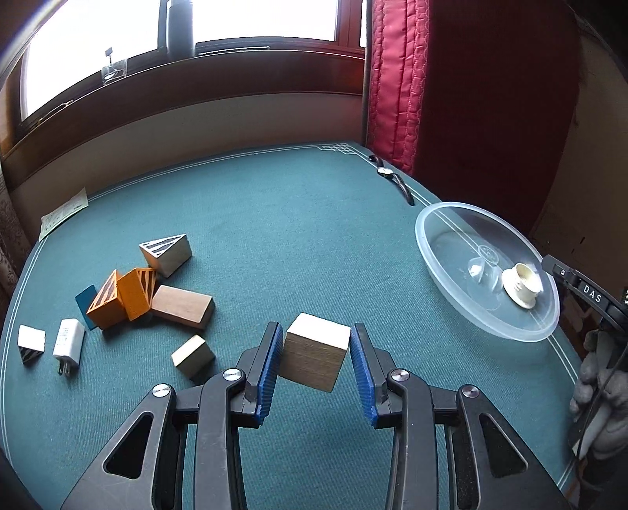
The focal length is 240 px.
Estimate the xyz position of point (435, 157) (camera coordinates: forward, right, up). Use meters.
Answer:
(0.397, 0.237, 0.211)

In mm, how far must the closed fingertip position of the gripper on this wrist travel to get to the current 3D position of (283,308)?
82

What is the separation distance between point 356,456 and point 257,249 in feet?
0.71

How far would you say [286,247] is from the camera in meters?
0.26

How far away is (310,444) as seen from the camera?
0.428ft

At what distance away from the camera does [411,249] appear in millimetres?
275

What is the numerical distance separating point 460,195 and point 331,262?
440 millimetres

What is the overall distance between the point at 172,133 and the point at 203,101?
97 mm

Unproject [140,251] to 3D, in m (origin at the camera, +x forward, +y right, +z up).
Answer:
(0.243, -0.215, 0.017)

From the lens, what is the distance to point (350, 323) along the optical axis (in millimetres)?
202

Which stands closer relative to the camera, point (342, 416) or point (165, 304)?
point (342, 416)

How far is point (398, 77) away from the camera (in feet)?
1.14

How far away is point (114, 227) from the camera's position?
0.897 ft

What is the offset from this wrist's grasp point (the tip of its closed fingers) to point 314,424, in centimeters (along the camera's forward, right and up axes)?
(1.1, 0.1, -7.5)

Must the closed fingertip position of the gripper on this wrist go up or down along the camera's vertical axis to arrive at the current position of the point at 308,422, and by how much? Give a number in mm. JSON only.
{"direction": "down", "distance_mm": 74}

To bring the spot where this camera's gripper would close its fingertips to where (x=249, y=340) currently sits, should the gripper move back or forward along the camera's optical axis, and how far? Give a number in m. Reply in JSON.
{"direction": "forward", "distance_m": 0.053}

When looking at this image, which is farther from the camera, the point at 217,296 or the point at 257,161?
the point at 257,161

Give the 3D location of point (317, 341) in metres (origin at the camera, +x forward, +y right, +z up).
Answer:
(0.106, 0.001, -0.034)

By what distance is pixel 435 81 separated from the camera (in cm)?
29.0

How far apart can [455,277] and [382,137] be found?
14.62 inches

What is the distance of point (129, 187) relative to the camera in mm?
358

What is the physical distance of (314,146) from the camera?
1.645 ft

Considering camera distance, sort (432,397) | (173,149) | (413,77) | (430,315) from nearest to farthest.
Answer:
(432,397) < (430,315) < (413,77) < (173,149)

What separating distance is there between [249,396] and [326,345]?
0.144ft

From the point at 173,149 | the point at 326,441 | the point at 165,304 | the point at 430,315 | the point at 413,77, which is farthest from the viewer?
the point at 173,149

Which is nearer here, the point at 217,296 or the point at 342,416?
the point at 342,416

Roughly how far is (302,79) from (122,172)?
1.515ft
